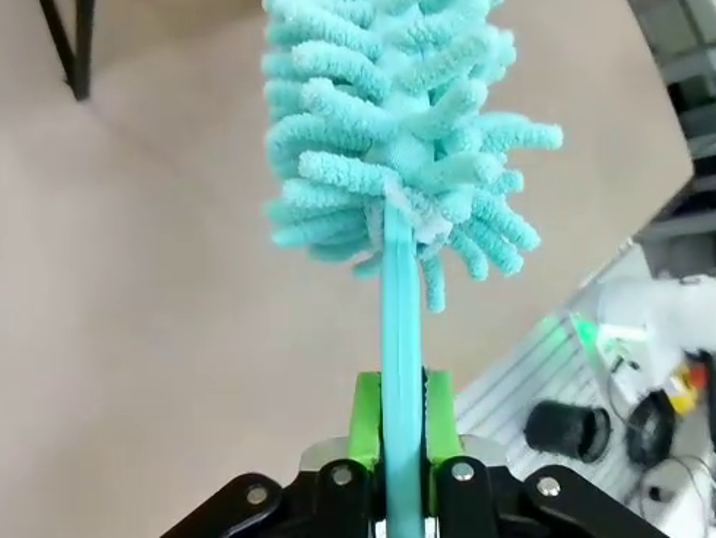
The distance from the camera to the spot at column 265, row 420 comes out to 16 in.
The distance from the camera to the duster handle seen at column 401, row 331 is 5 in.
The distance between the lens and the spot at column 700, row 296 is 26 in.
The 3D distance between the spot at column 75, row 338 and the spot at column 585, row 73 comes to 28 in.
